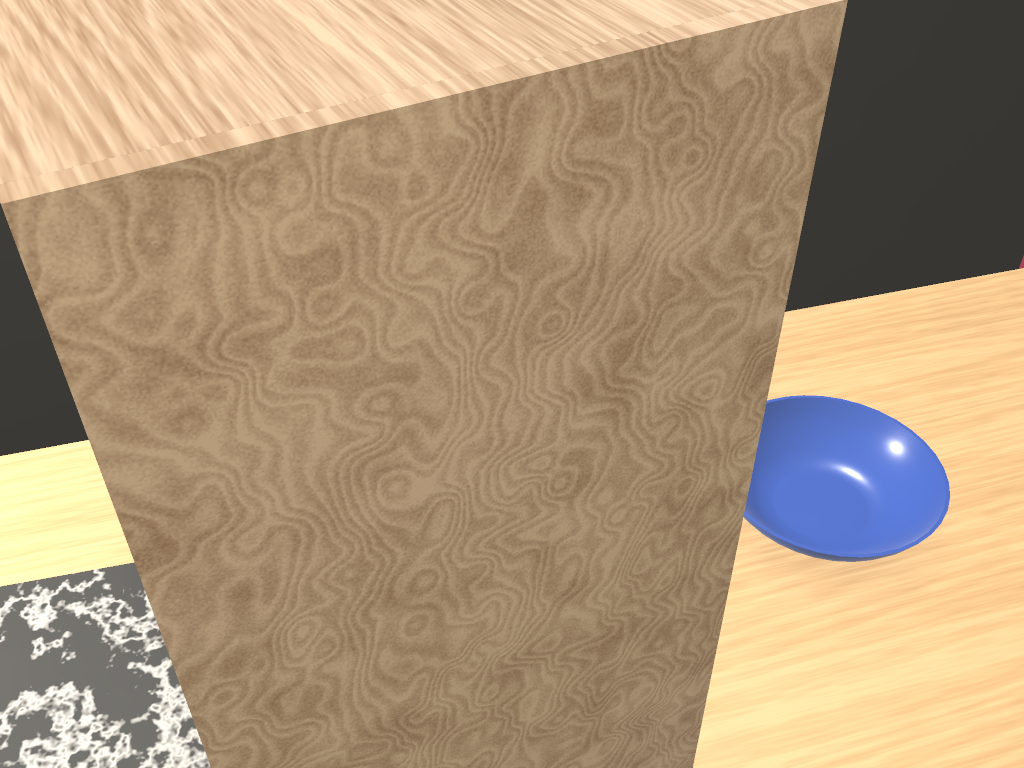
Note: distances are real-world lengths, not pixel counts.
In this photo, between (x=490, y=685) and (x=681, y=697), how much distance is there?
15.0 cm

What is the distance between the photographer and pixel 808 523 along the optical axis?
831 mm

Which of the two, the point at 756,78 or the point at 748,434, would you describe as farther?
the point at 748,434

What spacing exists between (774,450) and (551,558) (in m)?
0.514

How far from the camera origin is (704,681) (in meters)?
0.555

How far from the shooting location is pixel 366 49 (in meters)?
0.295

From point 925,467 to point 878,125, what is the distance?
51.6 centimetres

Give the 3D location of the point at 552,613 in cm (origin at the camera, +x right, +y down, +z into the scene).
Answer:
(1.7, 9.8, 43.9)

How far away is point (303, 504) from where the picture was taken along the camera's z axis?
32.8 cm

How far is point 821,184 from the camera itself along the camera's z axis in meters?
1.218

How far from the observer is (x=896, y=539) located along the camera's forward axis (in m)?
0.801

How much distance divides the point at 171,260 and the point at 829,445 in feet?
2.396

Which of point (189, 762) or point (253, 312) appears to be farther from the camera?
point (189, 762)

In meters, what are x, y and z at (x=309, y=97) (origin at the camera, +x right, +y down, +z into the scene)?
(-0.053, -0.075, 0.270)

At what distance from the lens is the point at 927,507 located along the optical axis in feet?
2.659

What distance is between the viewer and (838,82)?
113.5 centimetres

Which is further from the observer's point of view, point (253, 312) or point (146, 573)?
point (146, 573)
